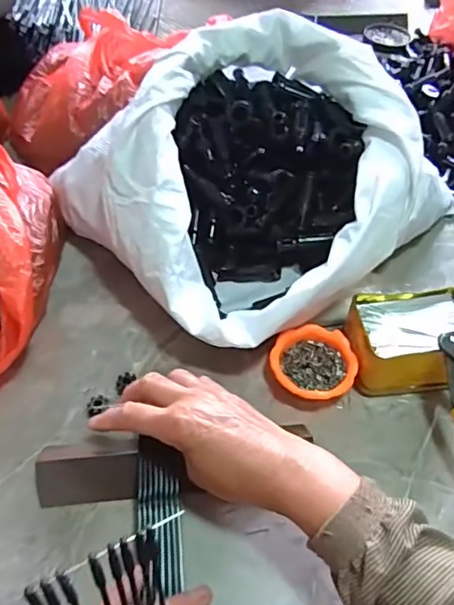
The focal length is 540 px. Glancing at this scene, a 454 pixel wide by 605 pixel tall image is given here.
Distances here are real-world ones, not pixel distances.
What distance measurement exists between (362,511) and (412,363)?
19.3 centimetres

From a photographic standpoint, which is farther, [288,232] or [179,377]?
[288,232]

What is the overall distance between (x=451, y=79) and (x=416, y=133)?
33.5 cm

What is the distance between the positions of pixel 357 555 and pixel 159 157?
35.8 centimetres

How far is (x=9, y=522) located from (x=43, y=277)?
0.227m

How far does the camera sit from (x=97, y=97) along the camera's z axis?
27.09 inches

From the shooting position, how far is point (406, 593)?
1.025ft

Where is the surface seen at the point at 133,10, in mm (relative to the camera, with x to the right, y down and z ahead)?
(-189, -588, 1082)

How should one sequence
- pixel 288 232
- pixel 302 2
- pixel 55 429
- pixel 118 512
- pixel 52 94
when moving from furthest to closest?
1. pixel 302 2
2. pixel 52 94
3. pixel 288 232
4. pixel 55 429
5. pixel 118 512

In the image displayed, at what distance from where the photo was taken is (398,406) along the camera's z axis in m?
0.497

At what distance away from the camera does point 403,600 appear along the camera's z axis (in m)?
0.313

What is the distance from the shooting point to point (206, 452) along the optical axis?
0.375 meters

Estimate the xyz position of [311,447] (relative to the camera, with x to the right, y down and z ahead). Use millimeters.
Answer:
(59, 102, 386)

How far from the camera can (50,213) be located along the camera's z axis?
1.954 feet

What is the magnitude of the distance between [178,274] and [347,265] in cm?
15.2

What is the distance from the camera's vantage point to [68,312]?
1.825 feet

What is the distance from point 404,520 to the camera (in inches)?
13.16

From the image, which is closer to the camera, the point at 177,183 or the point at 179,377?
the point at 179,377

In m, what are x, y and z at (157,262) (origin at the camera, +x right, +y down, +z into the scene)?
(-0.062, -0.036, 0.491)

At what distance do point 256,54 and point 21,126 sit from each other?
0.341 metres

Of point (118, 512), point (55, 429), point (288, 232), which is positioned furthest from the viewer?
point (288, 232)

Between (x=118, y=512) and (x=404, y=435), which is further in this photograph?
(x=404, y=435)

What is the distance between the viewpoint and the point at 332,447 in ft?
1.522
